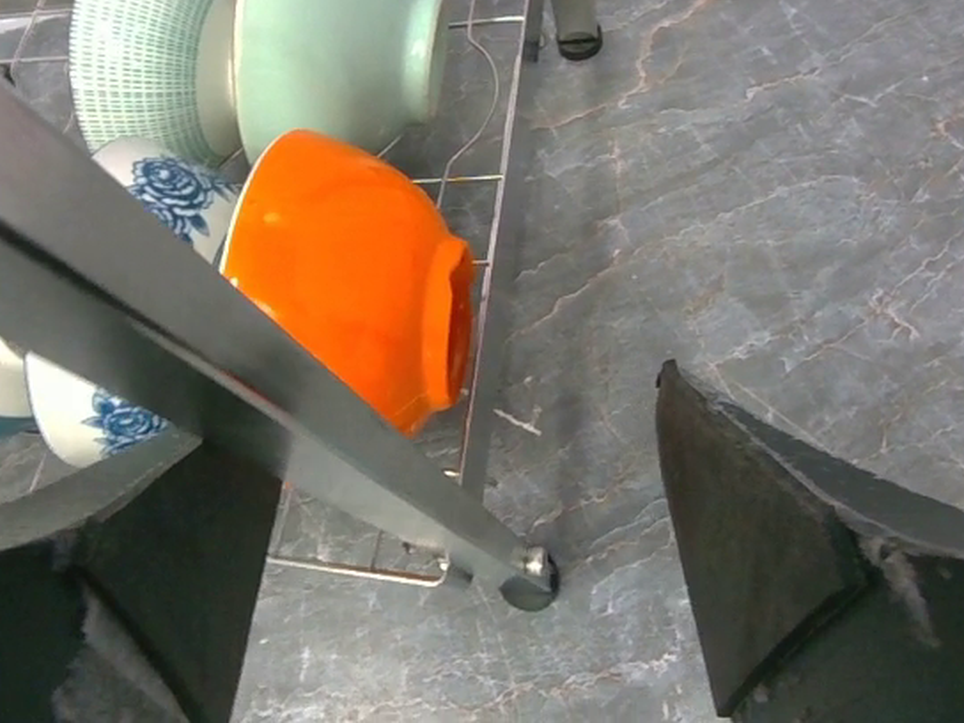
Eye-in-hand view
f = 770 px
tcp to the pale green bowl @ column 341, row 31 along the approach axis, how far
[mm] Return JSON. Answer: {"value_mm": 161}
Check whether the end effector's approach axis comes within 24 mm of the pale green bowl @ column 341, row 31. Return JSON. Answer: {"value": false}
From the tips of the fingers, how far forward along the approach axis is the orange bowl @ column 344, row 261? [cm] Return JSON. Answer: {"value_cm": 5.8}
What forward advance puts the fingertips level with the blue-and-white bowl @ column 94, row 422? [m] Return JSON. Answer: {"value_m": 0.037}
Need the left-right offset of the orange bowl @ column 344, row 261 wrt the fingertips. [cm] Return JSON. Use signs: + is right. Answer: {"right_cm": -3.5}
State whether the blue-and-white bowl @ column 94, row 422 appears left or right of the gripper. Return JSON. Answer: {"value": "left"}
